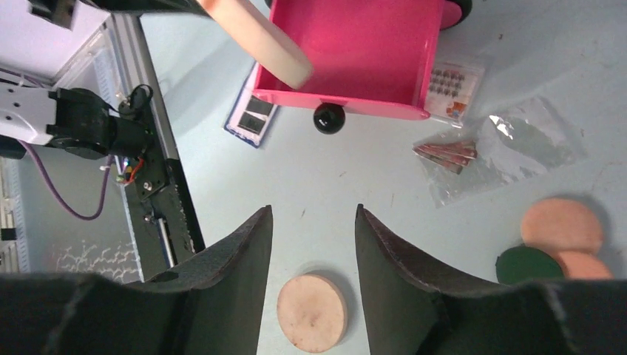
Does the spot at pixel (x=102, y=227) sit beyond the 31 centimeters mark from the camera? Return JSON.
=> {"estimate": true}
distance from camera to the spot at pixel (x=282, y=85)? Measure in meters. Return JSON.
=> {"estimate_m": 0.344}
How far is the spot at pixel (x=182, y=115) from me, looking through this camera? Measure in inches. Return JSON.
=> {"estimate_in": 20.7}
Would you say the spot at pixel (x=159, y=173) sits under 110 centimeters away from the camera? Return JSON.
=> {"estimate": true}
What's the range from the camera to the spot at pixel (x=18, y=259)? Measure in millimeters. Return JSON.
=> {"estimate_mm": 700}
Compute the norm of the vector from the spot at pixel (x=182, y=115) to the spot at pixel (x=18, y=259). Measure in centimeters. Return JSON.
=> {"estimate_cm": 55.0}
